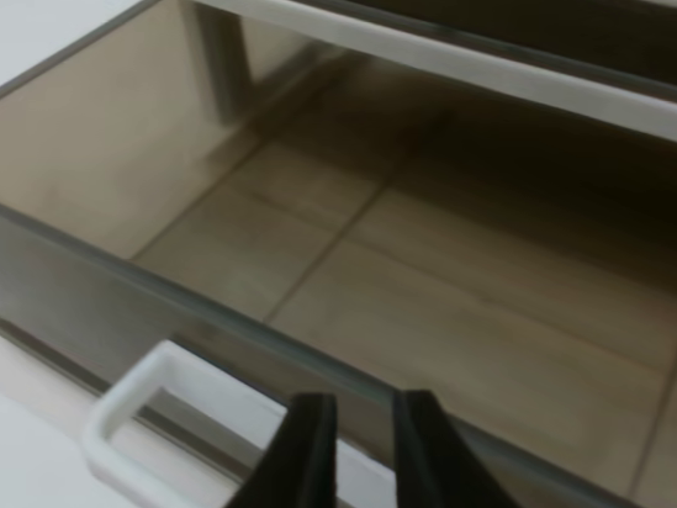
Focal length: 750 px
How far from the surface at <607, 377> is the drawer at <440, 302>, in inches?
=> approximately 2.6 inches
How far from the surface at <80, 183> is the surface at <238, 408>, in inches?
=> approximately 5.5 inches
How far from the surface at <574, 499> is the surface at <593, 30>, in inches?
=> approximately 5.3 inches
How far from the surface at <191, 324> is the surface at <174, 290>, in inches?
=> approximately 0.4 inches
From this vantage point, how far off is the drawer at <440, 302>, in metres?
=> approximately 0.291 metres
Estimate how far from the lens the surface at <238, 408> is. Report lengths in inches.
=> approximately 7.8 inches
